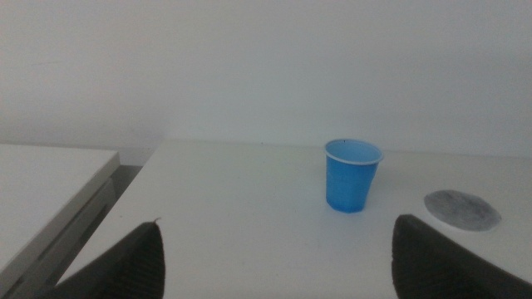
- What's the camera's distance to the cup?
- 441 mm
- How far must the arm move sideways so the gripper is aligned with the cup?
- right 97 mm
